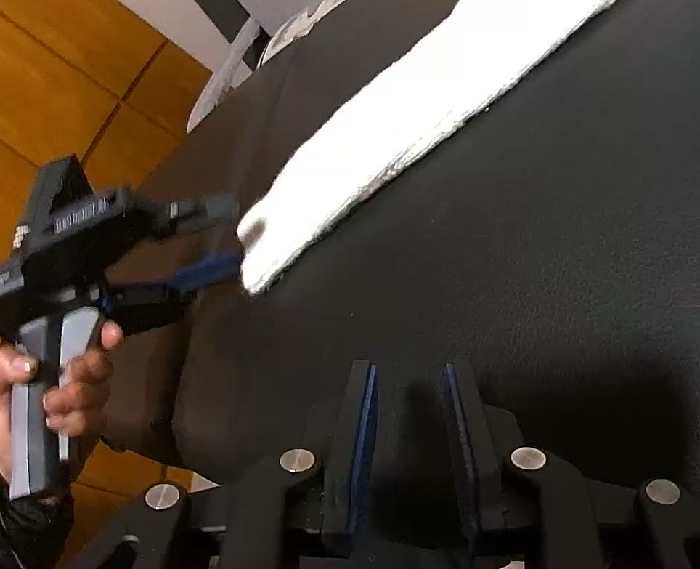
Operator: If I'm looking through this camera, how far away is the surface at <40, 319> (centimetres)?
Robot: 20.7 centimetres
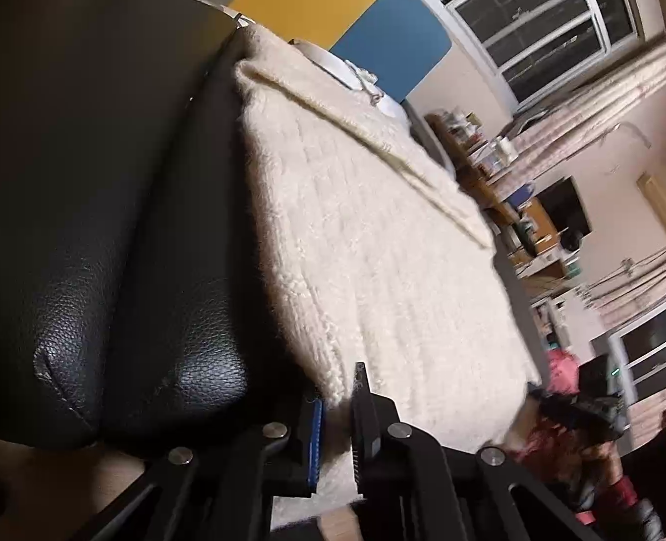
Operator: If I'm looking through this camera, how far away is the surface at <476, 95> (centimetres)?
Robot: 132.6 centimetres
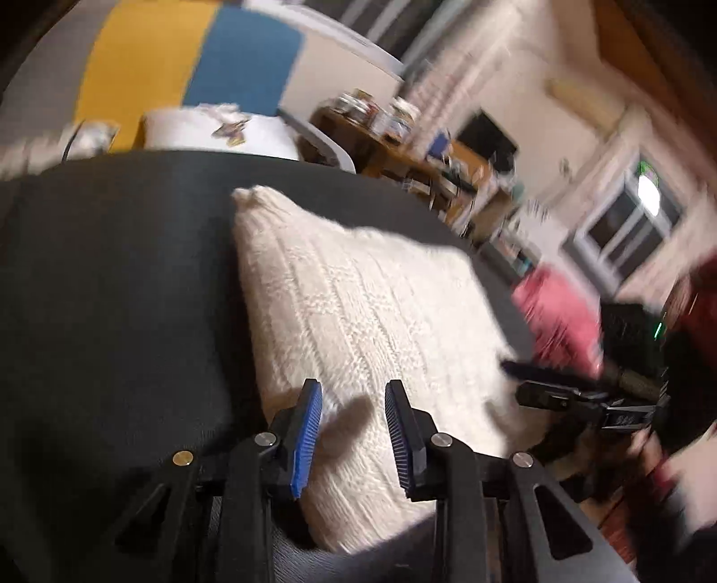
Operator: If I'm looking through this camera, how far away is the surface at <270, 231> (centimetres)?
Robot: 17.9 centimetres
